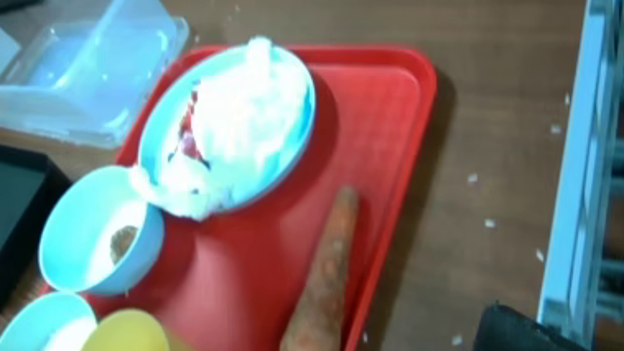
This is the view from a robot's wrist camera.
[request] camera to the point at 9,167 distance pls
No need to be exact. Say it as you would aloud.
[reply] Six hundred twenty millimetres.
[request] Depth reading at the point at 423,318? No need to be exact. Say it as you would aloud.
[reply] Three hundred sixty-one millimetres.
[request] Judging from the image, how far is the point at 445,241 from the point at 9,167? No need to be exact. Say it as you would aloud.
[reply] Five hundred twenty-six millimetres.
